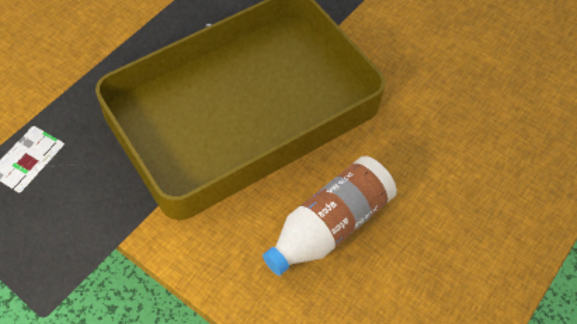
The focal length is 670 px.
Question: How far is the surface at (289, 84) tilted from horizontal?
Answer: 0°.

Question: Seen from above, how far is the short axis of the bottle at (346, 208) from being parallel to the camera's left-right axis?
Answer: 44°.

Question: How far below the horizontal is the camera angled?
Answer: 59°.

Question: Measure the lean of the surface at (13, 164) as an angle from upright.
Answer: 90°.

